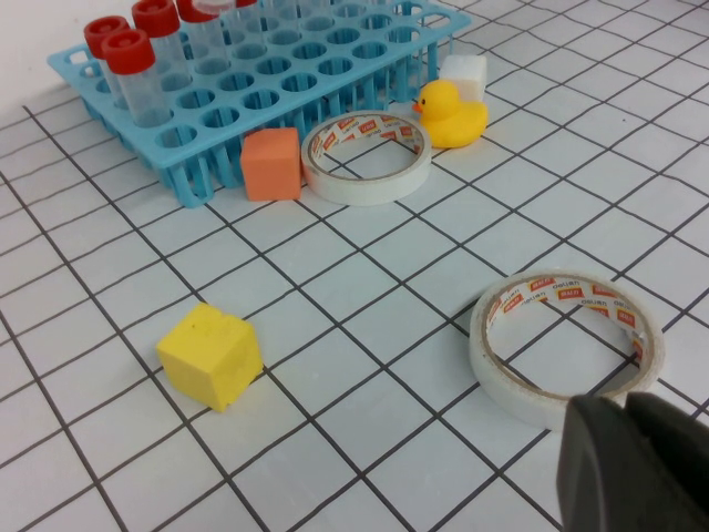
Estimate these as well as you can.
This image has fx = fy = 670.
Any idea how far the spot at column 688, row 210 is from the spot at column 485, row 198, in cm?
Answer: 12.4 centimeters
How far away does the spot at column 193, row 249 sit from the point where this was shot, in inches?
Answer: 16.9 inches
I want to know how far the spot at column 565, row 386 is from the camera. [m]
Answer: 0.335 meters
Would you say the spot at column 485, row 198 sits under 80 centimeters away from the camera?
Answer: yes
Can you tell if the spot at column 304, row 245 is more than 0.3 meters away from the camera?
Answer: yes
